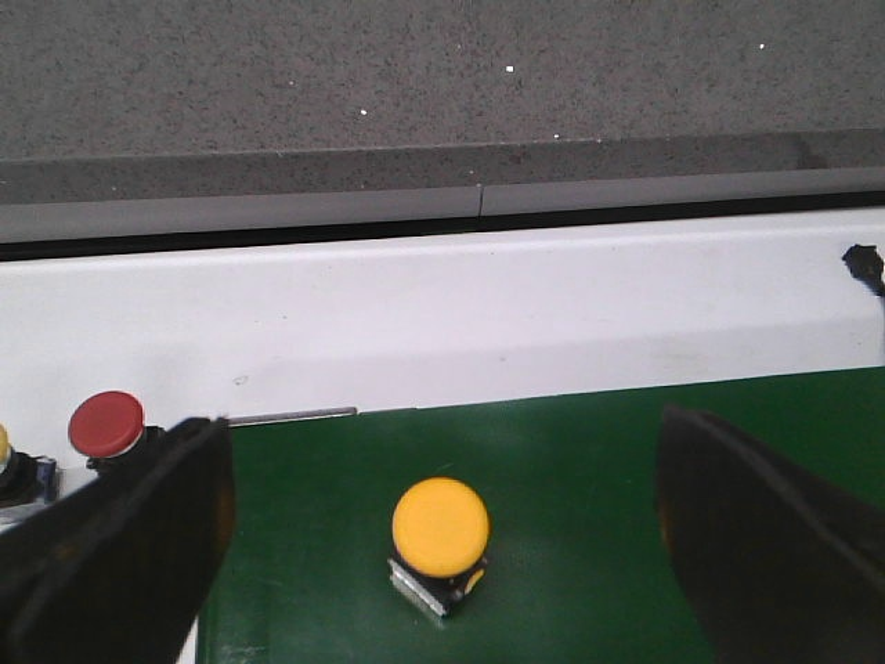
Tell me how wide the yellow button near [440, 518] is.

3.9cm

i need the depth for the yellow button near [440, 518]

27.6cm

